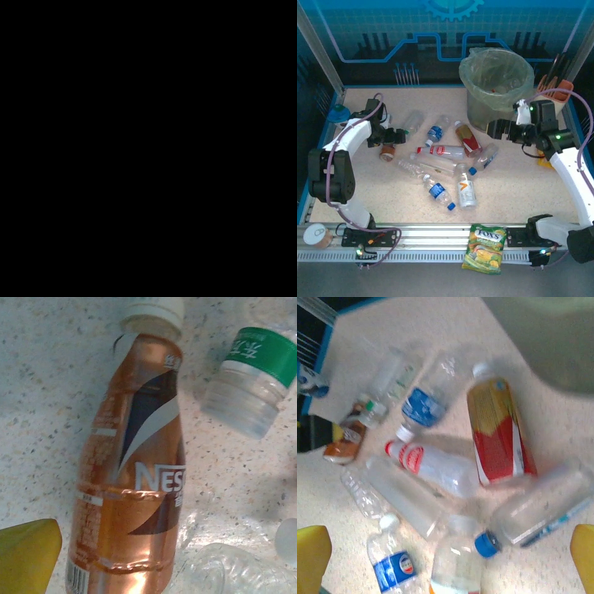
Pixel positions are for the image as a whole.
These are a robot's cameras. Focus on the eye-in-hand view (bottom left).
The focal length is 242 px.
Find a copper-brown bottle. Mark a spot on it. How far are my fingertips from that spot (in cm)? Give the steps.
Where the fingertips would meet: at (178, 533), depth ≈ 9.3 cm
Copper-brown bottle: at (133, 483), depth ≈ 10.6 cm
Ahead = object depth − fingertip depth = 10.6 − 9.3 = 1.3 cm
Right of the fingertips ≈ -2.0 cm
Down from the fingertips ≈ -1.7 cm
Straight-line distance = √(ahead² + right² + down²) = √(1.3² + (-2.0)² + (-1.7)²) = 2.9 cm
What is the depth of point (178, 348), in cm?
12.4
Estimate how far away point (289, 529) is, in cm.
15.6
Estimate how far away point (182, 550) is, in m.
0.18
